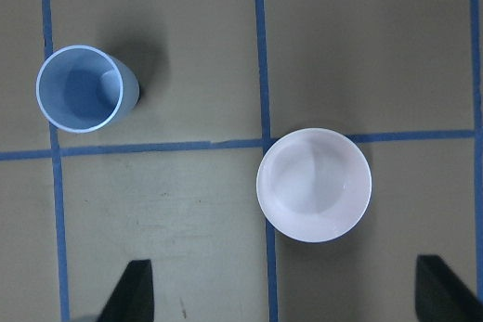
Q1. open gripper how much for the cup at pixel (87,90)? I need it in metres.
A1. roughly 0.086 m

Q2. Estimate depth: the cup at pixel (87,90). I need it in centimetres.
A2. roughly 46.8 cm

